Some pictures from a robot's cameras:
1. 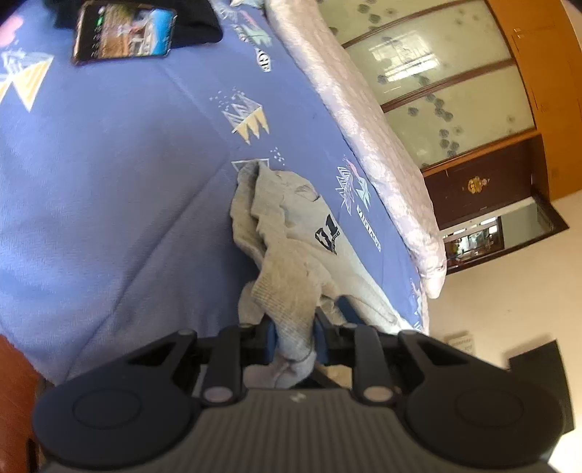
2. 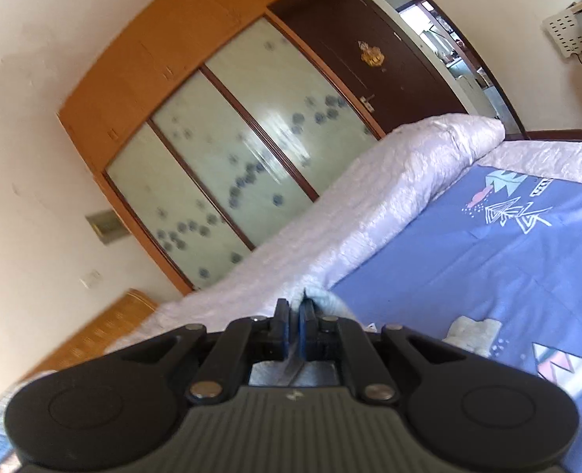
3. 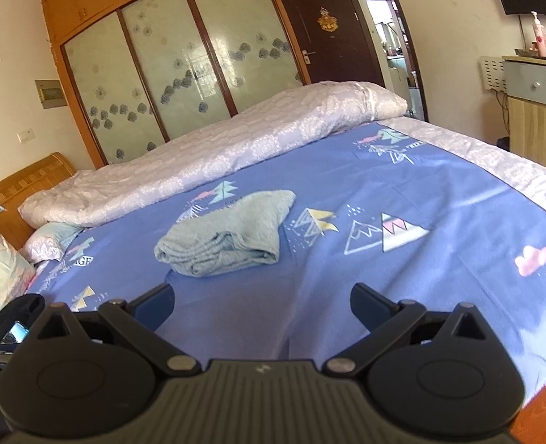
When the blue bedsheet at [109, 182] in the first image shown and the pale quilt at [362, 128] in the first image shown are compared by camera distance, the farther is the pale quilt.
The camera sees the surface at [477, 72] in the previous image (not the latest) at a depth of 212.2 cm.
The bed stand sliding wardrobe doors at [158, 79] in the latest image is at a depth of 186.5 cm.
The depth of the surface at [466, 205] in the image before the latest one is 66.1 cm.
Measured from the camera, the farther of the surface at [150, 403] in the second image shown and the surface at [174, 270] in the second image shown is the surface at [174, 270] in the second image shown.
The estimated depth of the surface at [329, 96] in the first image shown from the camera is 80.8 cm.
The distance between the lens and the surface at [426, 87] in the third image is 163.5 cm.
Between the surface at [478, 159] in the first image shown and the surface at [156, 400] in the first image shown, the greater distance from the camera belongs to the surface at [478, 159] in the first image shown.
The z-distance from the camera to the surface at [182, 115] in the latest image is 206.0 cm.
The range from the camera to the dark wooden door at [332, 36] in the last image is 202.7 cm.
